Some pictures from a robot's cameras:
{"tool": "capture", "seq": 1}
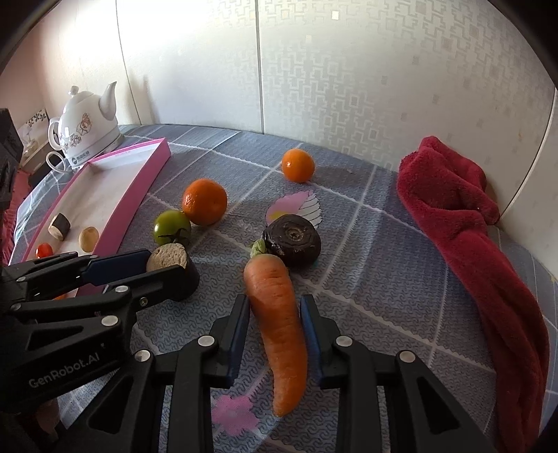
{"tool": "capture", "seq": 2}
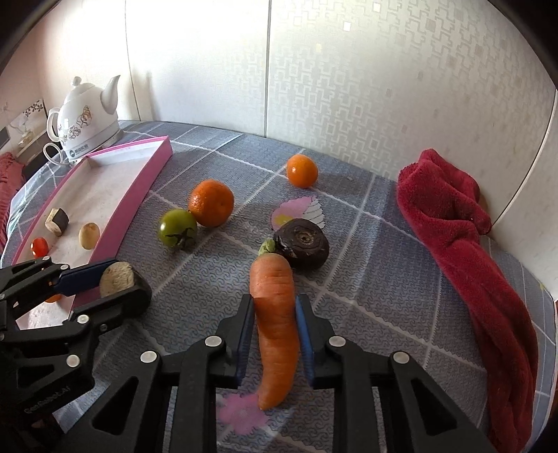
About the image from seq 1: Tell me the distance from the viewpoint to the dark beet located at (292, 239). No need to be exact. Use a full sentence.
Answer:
The camera sees the dark beet located at (292, 239) at a depth of 0.15 m.
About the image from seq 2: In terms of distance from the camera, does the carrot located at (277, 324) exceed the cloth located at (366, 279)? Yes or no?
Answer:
No.
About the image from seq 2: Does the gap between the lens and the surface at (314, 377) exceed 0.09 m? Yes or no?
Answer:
No.
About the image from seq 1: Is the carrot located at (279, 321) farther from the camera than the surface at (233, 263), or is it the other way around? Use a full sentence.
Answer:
Of the carrot located at (279, 321) and the surface at (233, 263), the camera is farther from the surface at (233, 263).
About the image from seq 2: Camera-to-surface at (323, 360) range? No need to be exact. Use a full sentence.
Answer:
The estimated depth of the surface at (323, 360) from the camera is 0.07 m.
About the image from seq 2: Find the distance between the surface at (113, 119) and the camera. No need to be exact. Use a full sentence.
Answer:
From the look of it, the surface at (113, 119) is 0.30 m from the camera.
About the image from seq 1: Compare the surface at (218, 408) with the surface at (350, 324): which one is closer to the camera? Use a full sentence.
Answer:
Of the surface at (218, 408) and the surface at (350, 324), the camera is closer to the surface at (218, 408).
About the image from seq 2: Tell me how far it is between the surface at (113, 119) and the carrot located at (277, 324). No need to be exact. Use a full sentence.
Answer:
The direct distance between the surface at (113, 119) and the carrot located at (277, 324) works out to 0.50 m.
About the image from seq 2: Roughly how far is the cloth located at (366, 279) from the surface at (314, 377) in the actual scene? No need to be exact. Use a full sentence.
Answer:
The 3D distance between the cloth located at (366, 279) and the surface at (314, 377) comes to 0.11 m.
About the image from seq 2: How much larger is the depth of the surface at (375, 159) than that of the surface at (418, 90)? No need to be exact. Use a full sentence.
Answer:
With the surface at (418, 90) set to zero depth, the surface at (375, 159) sits at 0.10 m.
